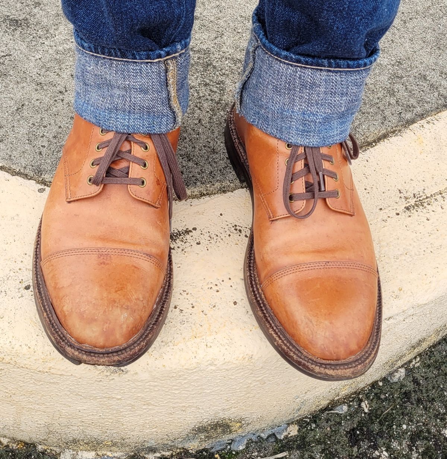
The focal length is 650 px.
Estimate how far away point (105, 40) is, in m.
0.503
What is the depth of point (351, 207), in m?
0.580
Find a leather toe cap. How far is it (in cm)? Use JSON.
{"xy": [102, 293], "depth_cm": 51.6}
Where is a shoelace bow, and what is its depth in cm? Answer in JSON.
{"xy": [126, 155], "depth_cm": 55.7}
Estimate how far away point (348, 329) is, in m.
0.525
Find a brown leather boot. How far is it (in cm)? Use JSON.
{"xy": [309, 253], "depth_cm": 55.1}
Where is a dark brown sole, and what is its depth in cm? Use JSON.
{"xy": [266, 312], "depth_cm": 55.3}
